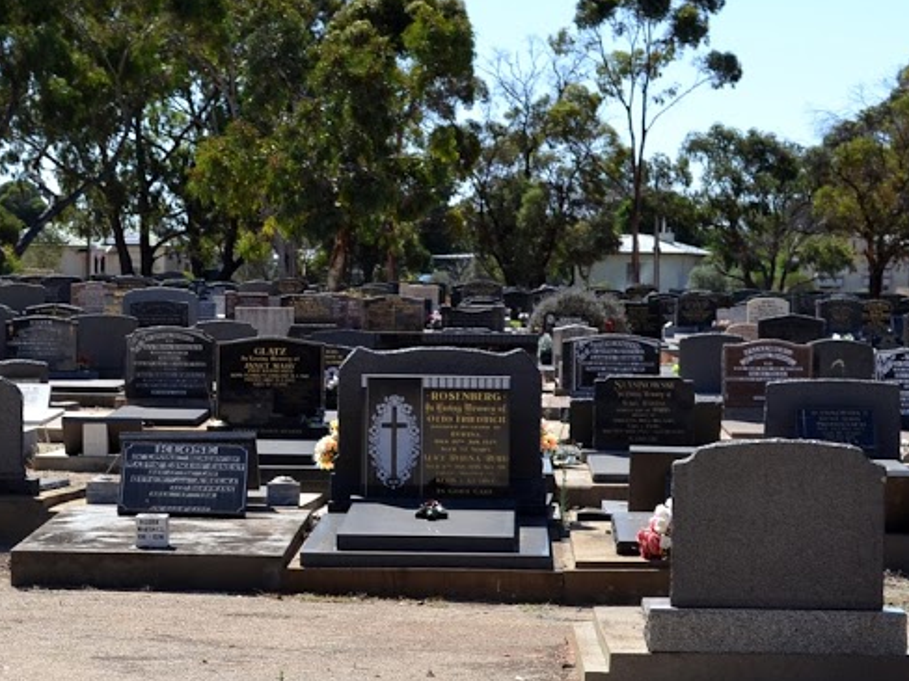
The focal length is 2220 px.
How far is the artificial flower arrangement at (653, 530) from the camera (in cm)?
1293.8
